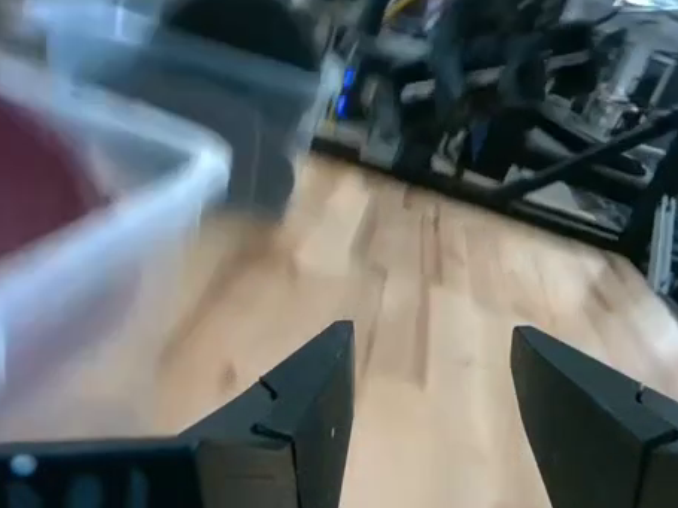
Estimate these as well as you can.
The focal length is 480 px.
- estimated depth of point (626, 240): 72.6 cm
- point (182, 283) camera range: 38.8 cm
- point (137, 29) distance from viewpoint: 45.8 cm
